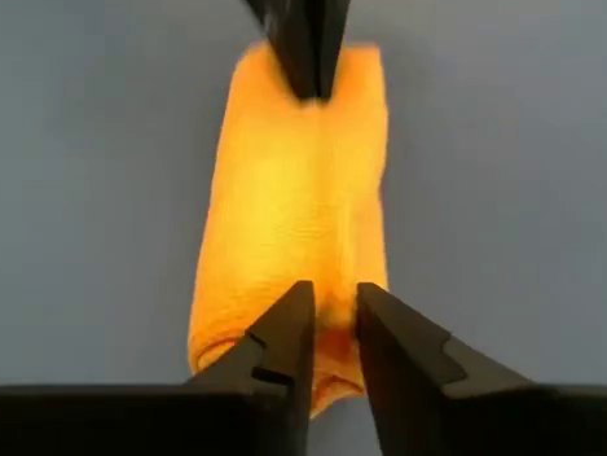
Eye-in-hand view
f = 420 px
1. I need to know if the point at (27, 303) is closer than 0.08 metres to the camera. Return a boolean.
False
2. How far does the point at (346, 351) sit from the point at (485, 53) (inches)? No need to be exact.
10 inches.
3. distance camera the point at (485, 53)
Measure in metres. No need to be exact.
0.29 metres.
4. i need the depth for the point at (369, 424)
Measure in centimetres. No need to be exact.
16 centimetres.
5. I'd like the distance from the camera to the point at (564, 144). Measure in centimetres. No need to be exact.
25 centimetres.
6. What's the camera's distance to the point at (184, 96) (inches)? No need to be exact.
9 inches.
